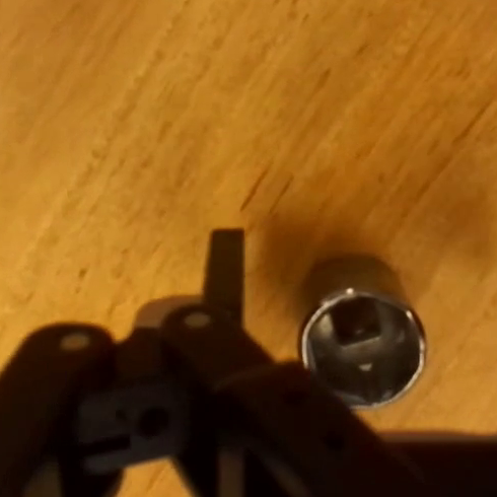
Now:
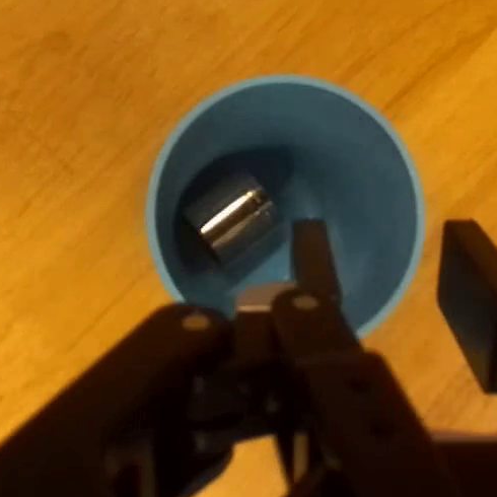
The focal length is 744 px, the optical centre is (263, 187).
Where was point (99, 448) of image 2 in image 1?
on the gripper
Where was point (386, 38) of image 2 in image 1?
out of view
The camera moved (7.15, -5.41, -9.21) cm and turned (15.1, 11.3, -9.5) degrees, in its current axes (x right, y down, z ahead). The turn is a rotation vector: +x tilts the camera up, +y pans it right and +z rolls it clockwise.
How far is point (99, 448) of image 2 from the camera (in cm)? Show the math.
Match in image 1: it moves with the camera, so can't triangulate
Estimated depth ≈ 9.0 cm
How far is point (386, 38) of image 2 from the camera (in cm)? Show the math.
Match in image 1: out of view, so can't triangulate
Estimated depth ≈ 28.8 cm
